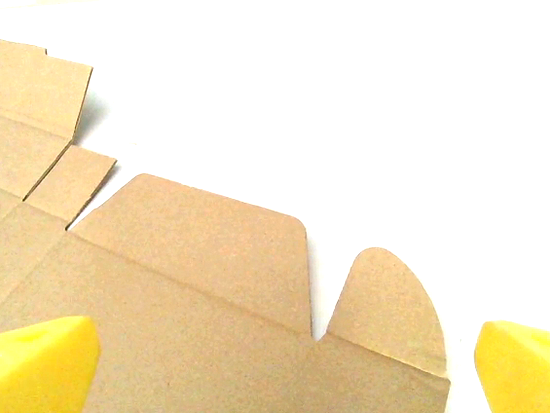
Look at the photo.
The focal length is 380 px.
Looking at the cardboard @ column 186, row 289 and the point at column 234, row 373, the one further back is the cardboard @ column 186, row 289.
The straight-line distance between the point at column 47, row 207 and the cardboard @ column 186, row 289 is 12 cm.
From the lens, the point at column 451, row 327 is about 15 cm away.
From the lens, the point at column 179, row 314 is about 18 cm away.
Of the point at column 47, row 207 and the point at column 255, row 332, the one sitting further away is the point at column 47, row 207.
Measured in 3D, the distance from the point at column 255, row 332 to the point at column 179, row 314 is 4 cm.
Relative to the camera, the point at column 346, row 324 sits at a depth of 16 cm.
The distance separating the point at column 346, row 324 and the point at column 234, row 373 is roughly 5 cm.
